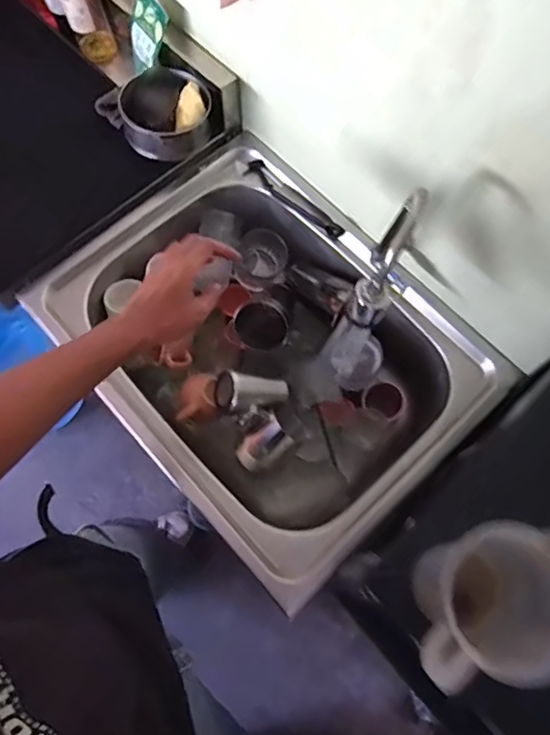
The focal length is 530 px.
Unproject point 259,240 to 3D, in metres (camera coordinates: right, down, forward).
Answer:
(-0.026, -0.214, 0.891)

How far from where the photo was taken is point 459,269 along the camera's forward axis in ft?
2.360

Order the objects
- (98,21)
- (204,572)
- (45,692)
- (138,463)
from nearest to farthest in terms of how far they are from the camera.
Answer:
(45,692) → (98,21) → (204,572) → (138,463)

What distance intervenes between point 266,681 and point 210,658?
0.166 m

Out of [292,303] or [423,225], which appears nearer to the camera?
[423,225]

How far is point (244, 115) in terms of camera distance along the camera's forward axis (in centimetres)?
88.6

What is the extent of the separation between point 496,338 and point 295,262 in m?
0.365

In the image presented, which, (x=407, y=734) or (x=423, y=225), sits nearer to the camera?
(x=423, y=225)

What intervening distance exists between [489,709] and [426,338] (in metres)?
0.892

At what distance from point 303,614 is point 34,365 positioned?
113.4 cm

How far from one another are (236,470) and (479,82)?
2.040 feet

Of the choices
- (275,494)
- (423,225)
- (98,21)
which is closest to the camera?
(423,225)

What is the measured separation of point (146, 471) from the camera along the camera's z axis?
1506mm

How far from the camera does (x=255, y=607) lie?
132.5cm

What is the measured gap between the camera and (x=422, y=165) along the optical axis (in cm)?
68.8

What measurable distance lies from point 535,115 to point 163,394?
26.86 inches

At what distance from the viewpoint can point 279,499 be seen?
83.5cm

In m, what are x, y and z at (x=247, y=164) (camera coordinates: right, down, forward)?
(-0.046, -0.348, 0.906)

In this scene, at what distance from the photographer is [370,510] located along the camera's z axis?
0.721 m

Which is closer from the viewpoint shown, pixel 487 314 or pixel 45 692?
pixel 45 692

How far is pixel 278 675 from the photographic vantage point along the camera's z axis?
52.48 inches

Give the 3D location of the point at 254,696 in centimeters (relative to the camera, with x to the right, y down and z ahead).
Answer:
(-5.1, 81.6, 131.2)

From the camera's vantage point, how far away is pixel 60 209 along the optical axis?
4.272 feet
